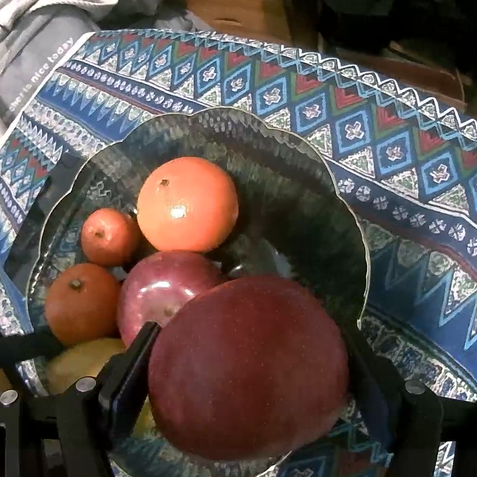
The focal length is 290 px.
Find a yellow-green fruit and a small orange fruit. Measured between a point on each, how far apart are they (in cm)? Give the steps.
Yellow-green fruit: at (86, 357), depth ≈ 14.2 cm
Small orange fruit: at (187, 202), depth ≈ 16.0 cm
Difference in the image plane ≈ 10.9 cm
Depth difference = 16.0 − 14.2 = 1.8 cm
Total distance = √(difference in the image plane² + depth difference²) = √(10.9² + 1.8²) = 11.0 cm
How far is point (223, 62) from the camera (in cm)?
22.3
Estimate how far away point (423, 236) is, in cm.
14.9
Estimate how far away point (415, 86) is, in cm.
43.0
